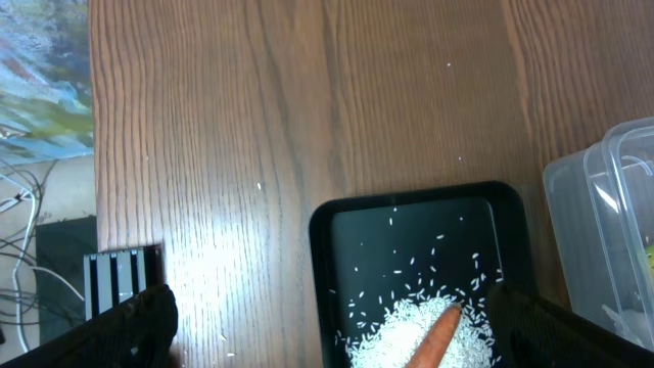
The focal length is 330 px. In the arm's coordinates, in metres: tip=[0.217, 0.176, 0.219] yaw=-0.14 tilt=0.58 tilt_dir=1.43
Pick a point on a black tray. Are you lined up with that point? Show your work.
Black tray: at (471, 213)
Where the gripper would land: (329, 249)
Gap right in the image ≈ 0.137 m
Gap up in the image ≈ 0.036 m
Image right, in the arm's axes = (cos(yaw), sin(yaw)) = (cos(-0.14), sin(-0.14)) = (0.990, -0.140)
Image up, in the arm's axes = (-sin(yaw), cos(yaw)) = (0.140, 0.990)
Move = gap right × image right + gap up × image up = 0.137 × (0.990, -0.140) + 0.036 × (0.140, 0.990) = (0.141, 0.016) m
New position = tip + move = (0.217, 0.176) + (0.141, 0.016) = (0.358, 0.192) m
Distance to move = √(0.141² + 0.016²) = 0.142 m
Lined up (within 0.02 m)? 0.142 ≥ 0.02, so no
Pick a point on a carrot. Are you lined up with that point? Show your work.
Carrot: at (430, 353)
Where the gripper would land: (329, 249)
Gap right in the image ≈ 0.089 m
Gap up in the image ≈ -0.087 m
Image right, in the arm's axes = (cos(yaw), sin(yaw)) = (cos(-0.14), sin(-0.14)) = (0.990, -0.140)
Image up, in the arm's axes = (-sin(yaw), cos(yaw)) = (0.140, 0.990)
Move = gap right × image right + gap up × image up = 0.089 × (0.990, -0.140) + (-0.087) × (0.140, 0.990) = (0.076, -0.099) m
New position = tip + move = (0.217, 0.176) + (0.076, -0.099) = (0.293, 0.077) m
Distance to move = √(0.076² + (-0.099)²) = 0.125 m
Lined up (within 0.02 m)? 0.125 ≥ 0.02, so no
